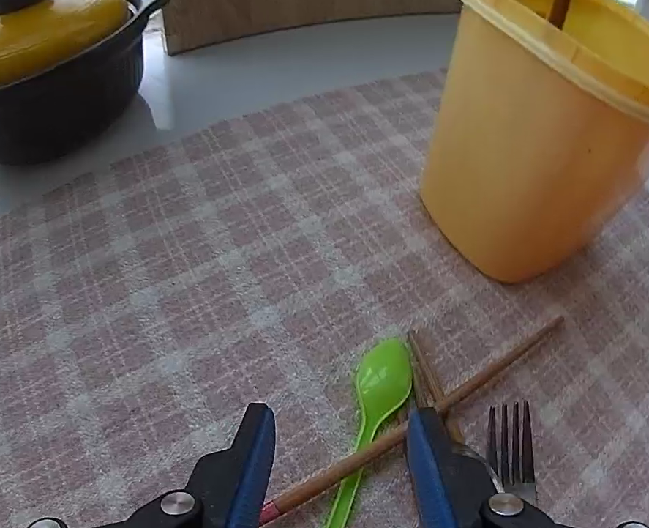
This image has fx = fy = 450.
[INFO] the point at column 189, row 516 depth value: 7 cm.
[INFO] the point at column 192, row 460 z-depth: 17 cm.
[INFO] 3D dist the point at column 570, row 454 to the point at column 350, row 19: 45 cm.
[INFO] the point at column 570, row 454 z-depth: 18 cm.
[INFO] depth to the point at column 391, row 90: 34 cm.
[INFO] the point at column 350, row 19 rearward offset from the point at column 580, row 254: 18 cm.
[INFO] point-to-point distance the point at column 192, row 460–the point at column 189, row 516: 11 cm.
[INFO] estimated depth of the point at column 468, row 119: 20 cm.
